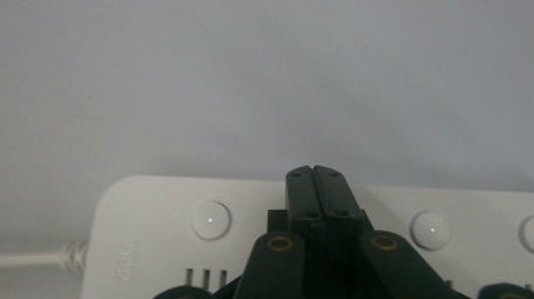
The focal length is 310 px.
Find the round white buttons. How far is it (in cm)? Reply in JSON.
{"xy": [210, 219], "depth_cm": 11.9}
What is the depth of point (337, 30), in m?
0.172
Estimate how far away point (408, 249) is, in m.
0.067
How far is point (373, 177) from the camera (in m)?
0.156
